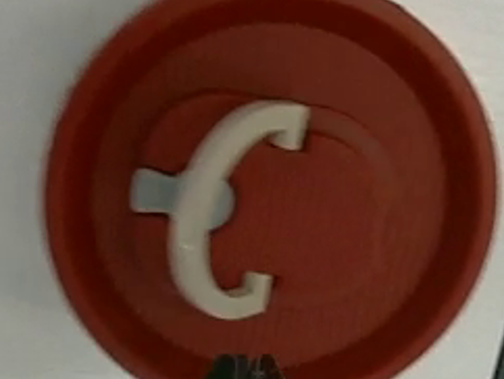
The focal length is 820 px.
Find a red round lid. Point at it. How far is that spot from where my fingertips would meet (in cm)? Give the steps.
Where the fingertips would meet: pixel (244, 376), depth ≈ 14.9 cm
Red round lid: pixel (273, 175), depth ≈ 20.1 cm
Ahead = object depth − fingertip depth = 20.1 − 14.9 = 5.2 cm
Right of the fingertips ≈ 0.7 cm
Down from the fingertips ≈ -4.3 cm
Straight-line distance = √(ahead² + right² + down²) = √(5.2² + 0.7² + (-4.3)²) = 6.8 cm
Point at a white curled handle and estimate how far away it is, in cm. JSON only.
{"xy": [263, 119], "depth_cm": 19.1}
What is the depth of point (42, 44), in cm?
24.5
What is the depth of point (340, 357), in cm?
22.3
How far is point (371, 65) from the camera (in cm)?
20.0
